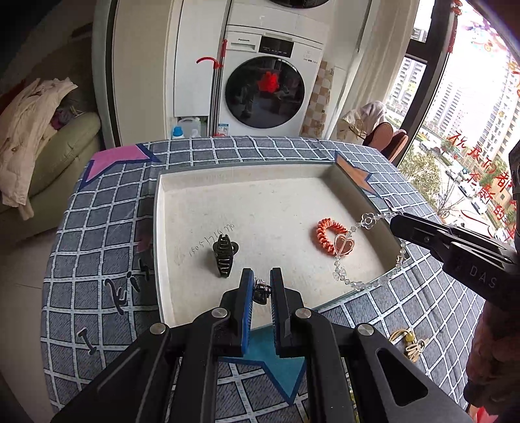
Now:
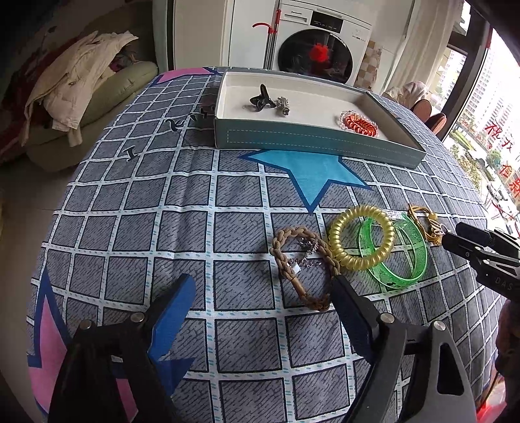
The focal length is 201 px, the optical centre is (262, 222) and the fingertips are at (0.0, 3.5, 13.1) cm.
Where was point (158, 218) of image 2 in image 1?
out of view
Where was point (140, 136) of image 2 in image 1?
[86, 311]
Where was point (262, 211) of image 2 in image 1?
[248, 418]
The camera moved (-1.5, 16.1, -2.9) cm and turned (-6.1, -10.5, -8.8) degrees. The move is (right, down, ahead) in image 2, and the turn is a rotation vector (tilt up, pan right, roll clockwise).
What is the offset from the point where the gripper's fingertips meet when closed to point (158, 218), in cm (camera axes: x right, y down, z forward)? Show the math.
Same point in image 1: out of view, so can't triangulate
Depth by eye ≈ 14.3 cm
Right of the camera ≈ -8.2 cm
Down from the camera ≈ -0.3 cm
Offset = (right, down, depth) - fingertips = (-8.2, -0.3, 14.3) - (0.0, 3.5, 13.1) = (-8.2, -3.8, 1.2) cm
Would closing now pinch that exact spot? no
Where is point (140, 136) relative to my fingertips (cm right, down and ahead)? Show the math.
Same point in image 1: (86, 311)
Lens distortion: too large to triangulate
Depth by eye ≈ 20.5 cm
Right of the camera ≈ -15.5 cm
Down from the camera ≈ -11.0 cm
Offset = (right, down, depth) - fingertips = (-15.5, -11.0, 20.5) - (0.0, 3.5, 13.1) = (-15.5, -14.5, 7.4) cm
Would closing now pinch that exact spot? no
